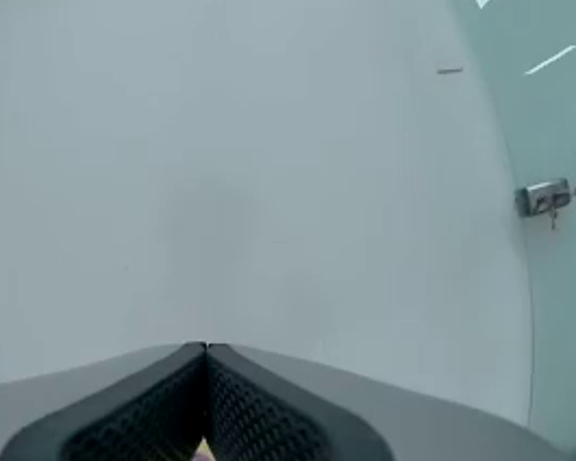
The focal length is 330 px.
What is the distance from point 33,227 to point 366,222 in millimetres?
986

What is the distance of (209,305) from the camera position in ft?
2.86

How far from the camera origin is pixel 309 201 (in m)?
0.88

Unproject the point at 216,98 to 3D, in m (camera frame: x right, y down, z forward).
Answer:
(-0.190, -0.362, 0.843)

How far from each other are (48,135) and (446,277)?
4.087 feet

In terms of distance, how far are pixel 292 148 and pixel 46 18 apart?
3.153ft

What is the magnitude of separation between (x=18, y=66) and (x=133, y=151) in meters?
0.57

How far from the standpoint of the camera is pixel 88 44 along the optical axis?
0.80 m

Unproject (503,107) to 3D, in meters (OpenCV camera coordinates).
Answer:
(0.647, -0.338, 0.881)

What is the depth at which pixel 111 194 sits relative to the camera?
33.00 inches

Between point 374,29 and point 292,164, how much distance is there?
0.47 meters

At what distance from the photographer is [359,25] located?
860mm

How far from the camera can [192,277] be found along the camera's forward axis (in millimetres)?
865

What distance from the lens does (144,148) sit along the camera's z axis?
83.7 centimetres

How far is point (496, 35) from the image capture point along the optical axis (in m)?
0.84

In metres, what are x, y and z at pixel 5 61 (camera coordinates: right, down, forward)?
(-0.964, -0.580, 0.784)

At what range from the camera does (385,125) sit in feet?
2.88

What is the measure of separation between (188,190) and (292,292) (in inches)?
15.44
